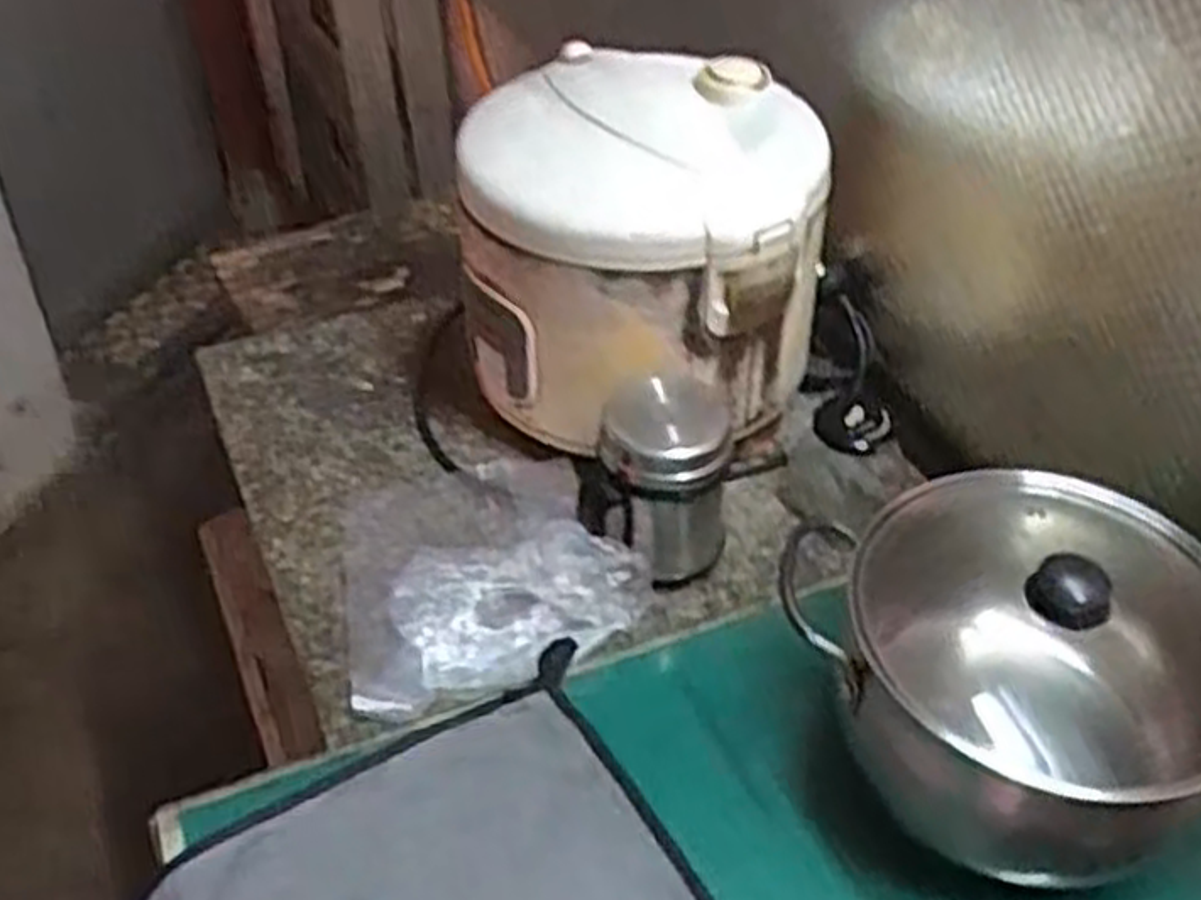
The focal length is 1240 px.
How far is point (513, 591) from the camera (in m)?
0.800
